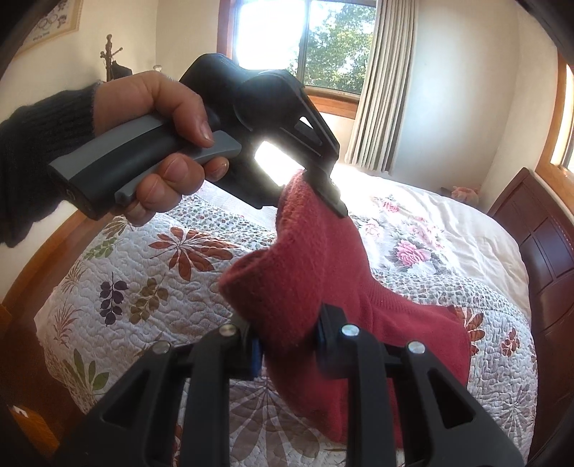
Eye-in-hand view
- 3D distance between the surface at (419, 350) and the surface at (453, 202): 116.0 centimeters
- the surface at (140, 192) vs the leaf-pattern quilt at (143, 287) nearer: The surface at (140, 192)
